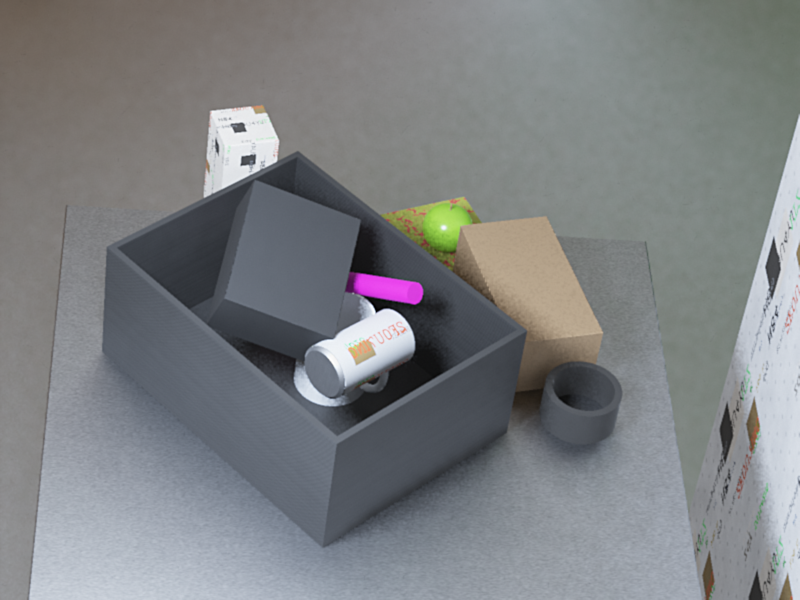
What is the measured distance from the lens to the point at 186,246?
3074 mm

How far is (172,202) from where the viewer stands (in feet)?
14.673

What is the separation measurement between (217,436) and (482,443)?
31.8 centimetres

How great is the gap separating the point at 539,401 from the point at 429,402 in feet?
0.883

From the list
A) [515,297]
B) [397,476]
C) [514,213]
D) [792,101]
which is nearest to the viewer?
[397,476]

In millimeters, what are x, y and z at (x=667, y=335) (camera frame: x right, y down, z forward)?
(458, 61, 4363)

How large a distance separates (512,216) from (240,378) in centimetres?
173.3

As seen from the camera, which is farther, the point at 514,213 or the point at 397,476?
the point at 514,213

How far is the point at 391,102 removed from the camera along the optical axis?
4.750 m

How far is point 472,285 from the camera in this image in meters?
3.182

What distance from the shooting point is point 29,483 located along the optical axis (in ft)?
12.956

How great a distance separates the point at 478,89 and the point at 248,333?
1.954 m

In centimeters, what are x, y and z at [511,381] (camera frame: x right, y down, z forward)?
(13.1, 9.6, 299.4)

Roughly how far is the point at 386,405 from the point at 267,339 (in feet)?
0.685

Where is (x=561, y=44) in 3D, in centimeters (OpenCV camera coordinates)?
(31.3, -49.6, 494.3)

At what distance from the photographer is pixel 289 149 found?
4616mm

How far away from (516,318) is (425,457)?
0.239 meters

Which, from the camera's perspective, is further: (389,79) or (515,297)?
(389,79)

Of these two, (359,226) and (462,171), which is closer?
(359,226)

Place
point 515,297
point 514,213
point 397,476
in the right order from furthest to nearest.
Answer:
1. point 514,213
2. point 515,297
3. point 397,476

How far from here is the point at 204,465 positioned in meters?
2.969

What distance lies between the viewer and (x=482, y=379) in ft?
9.642

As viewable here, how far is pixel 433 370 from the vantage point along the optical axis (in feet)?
10.197
